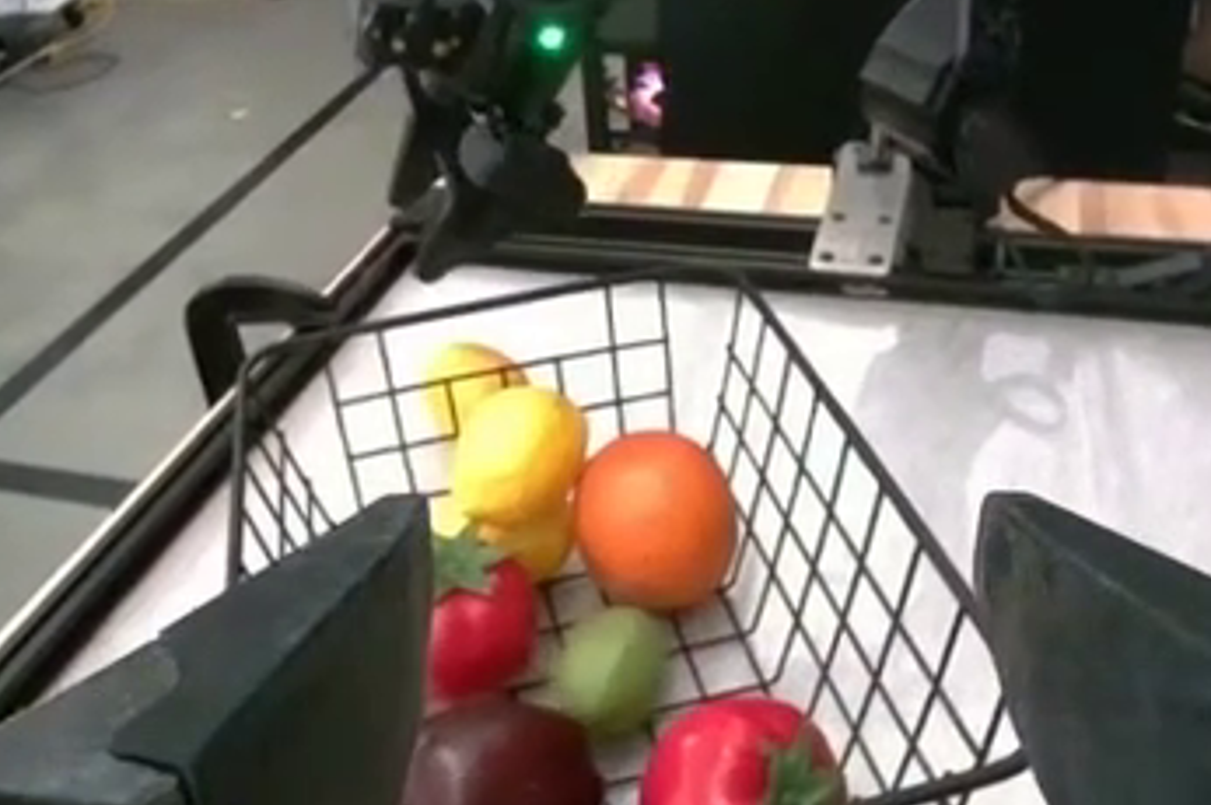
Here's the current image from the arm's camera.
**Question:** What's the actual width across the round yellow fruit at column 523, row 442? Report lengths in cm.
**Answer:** 5.4 centimetres

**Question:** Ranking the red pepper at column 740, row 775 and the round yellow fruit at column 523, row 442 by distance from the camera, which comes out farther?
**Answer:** the round yellow fruit

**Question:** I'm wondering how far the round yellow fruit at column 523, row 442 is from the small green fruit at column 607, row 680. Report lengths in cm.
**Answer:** 10.7 centimetres

